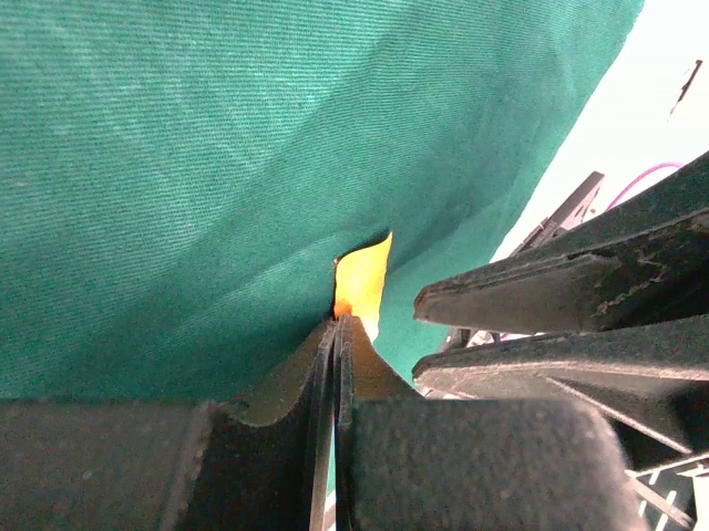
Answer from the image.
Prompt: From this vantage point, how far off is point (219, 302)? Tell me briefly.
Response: I'd estimate 0.100 m.

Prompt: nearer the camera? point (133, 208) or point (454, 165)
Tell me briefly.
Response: Point (133, 208) is closer.

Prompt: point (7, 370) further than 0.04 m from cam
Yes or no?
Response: yes

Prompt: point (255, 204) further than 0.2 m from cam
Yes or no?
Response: no

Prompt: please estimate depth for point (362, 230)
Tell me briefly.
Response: About 0.129 m.

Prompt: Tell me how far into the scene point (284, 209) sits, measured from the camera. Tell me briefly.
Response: The depth is 0.099 m.

